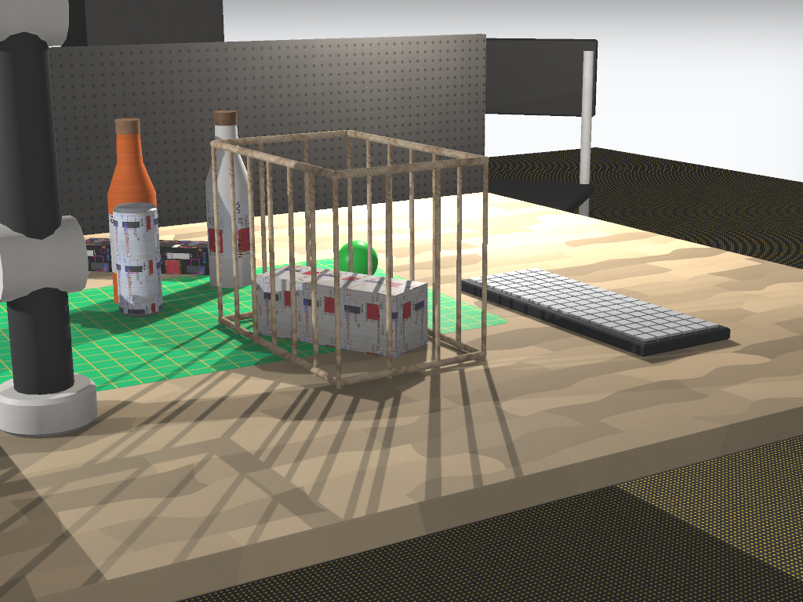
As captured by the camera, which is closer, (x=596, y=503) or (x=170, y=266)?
(x=170, y=266)

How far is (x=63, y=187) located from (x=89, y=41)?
1.88m

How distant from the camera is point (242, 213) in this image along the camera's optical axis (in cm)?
164.2

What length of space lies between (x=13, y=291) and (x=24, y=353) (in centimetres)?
6.1

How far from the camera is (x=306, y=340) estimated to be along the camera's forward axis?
1.41m

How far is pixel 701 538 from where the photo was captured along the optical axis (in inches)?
90.81

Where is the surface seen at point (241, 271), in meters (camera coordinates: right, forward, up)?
(-0.213, 1.659, 0.039)

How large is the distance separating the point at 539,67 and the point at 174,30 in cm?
119.6

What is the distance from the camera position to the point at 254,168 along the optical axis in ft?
7.09

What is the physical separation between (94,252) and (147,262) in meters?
0.28

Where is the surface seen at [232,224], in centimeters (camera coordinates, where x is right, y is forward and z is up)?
(-19.2, 141.0, 8.7)

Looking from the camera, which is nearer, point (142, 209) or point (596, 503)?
point (142, 209)

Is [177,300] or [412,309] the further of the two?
[177,300]

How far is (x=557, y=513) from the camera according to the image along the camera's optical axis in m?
2.42

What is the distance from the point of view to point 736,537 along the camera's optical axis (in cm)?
231.2

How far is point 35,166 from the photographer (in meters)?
1.08

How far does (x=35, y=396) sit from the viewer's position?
1.12 metres
